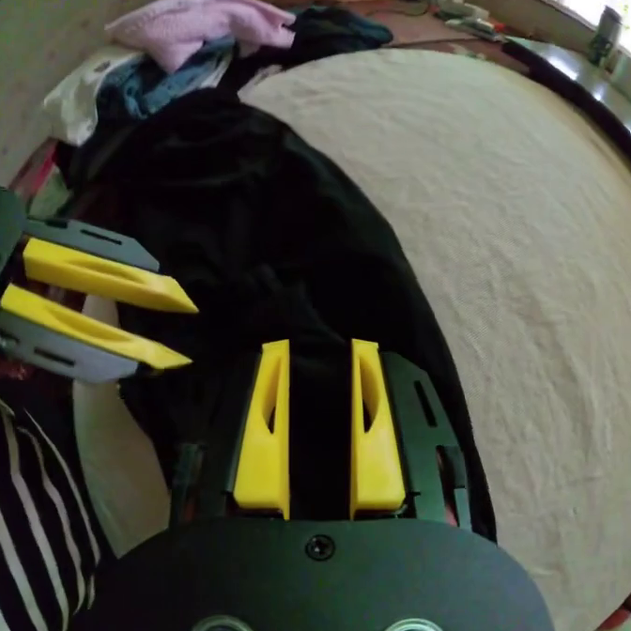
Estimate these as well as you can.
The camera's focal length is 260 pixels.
Work out how far point (336, 160) is from the camera's viewpoint.
Options: 126 mm | 563 mm | 267 mm
-> 267 mm
Work out how far point (523, 403) is from the camera's viewpoint.
Options: 1193 mm | 175 mm | 629 mm | 331 mm
-> 175 mm
Work out how far point (479, 192) is from the camera's viewpoint.
Options: 229 mm | 377 mm
-> 229 mm
Work out how far point (530, 485) is from the camera's viewpoint.
Options: 74 mm | 652 mm | 315 mm | 152 mm
-> 152 mm
Work out how far point (512, 337) is from the camera's viewpoint.
Options: 191 mm | 92 mm | 814 mm | 394 mm
-> 191 mm
Work out how far point (146, 511) is from the camera's viewpoint.
Options: 98 mm | 198 mm | 399 mm
-> 198 mm
How far is point (518, 204) from me, looking through this camera?
Options: 121 mm | 220 mm
-> 220 mm
